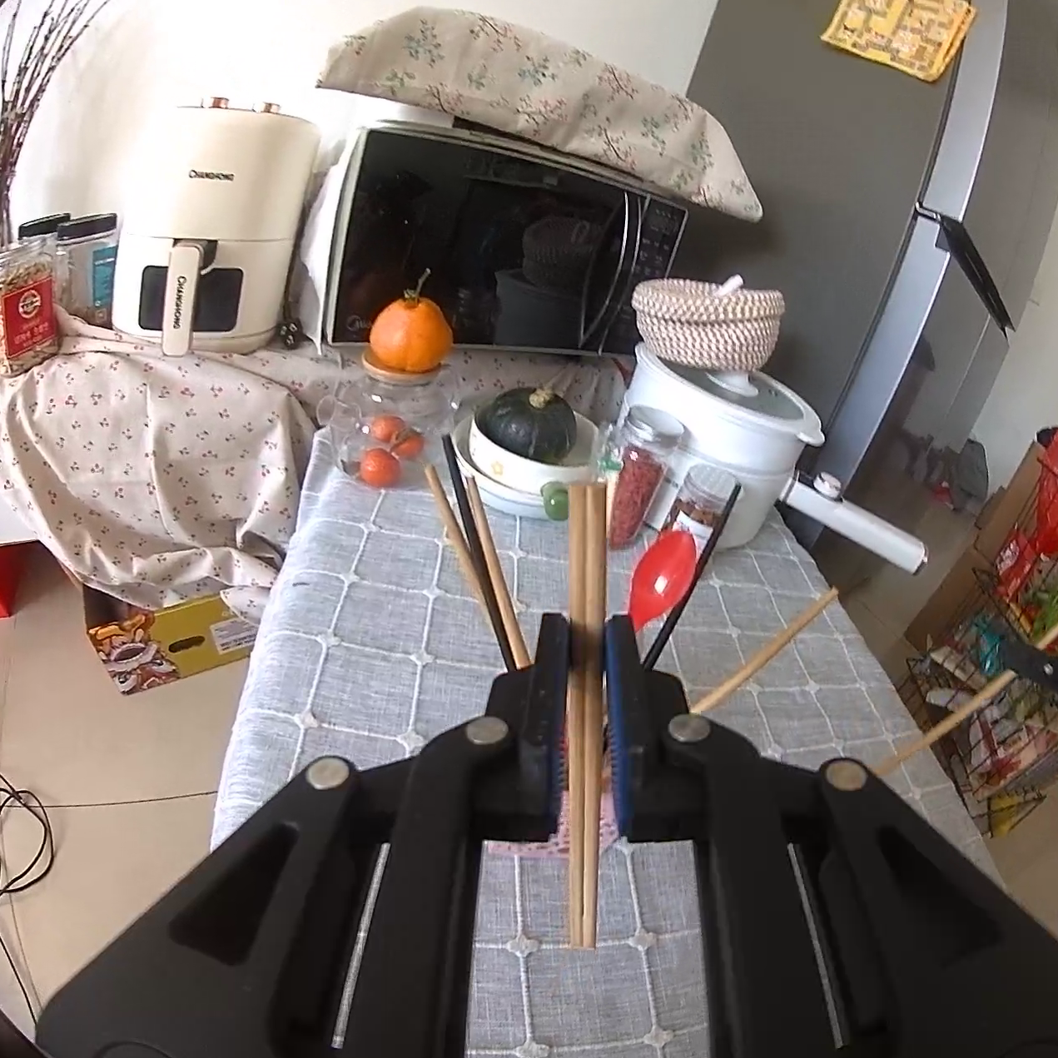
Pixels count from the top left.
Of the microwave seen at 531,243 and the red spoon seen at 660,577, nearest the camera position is the red spoon.
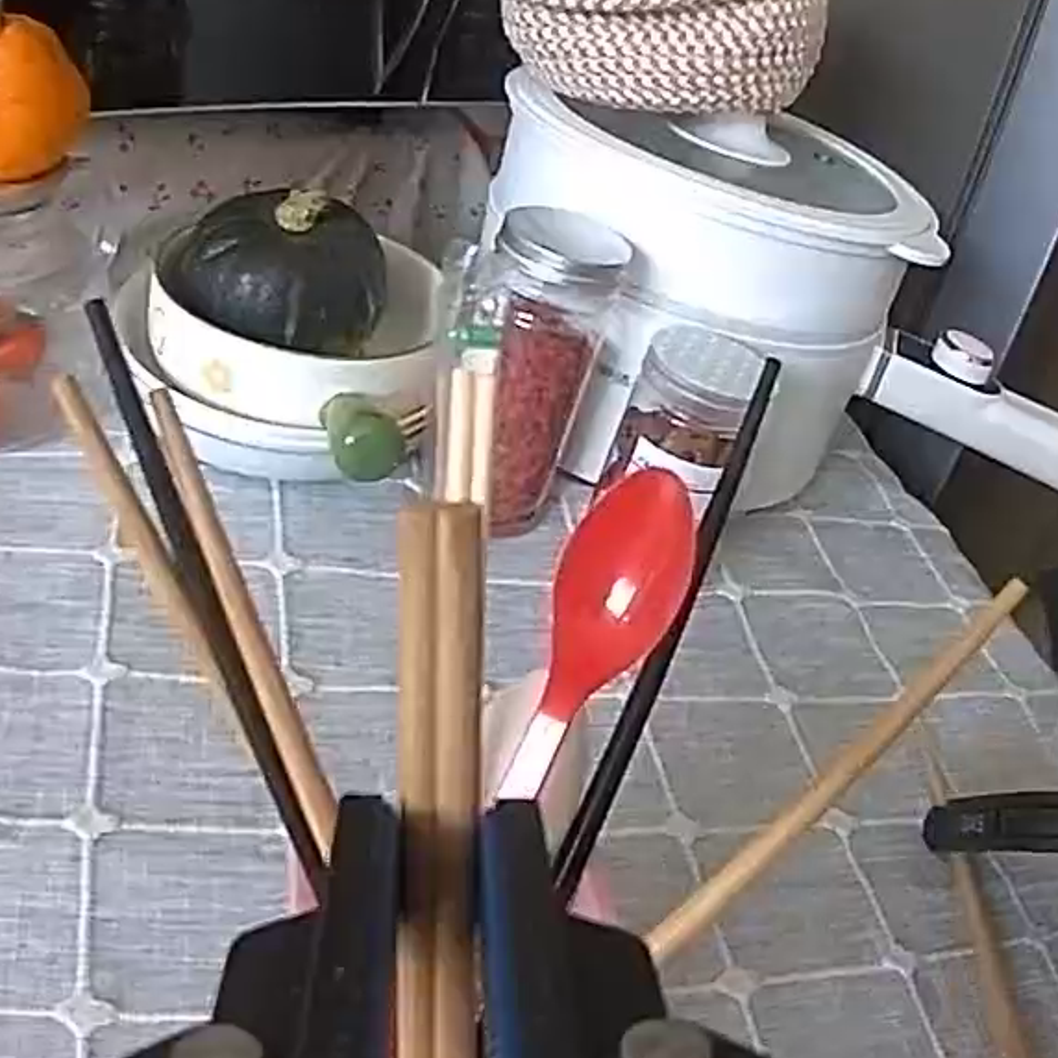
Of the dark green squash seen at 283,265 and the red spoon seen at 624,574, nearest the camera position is the red spoon.
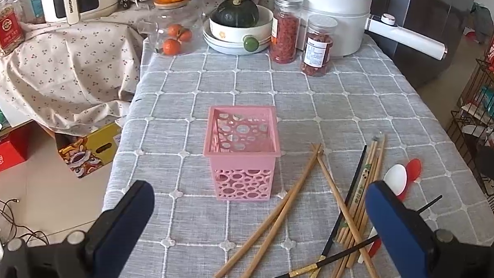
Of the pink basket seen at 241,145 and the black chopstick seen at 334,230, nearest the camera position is the black chopstick.
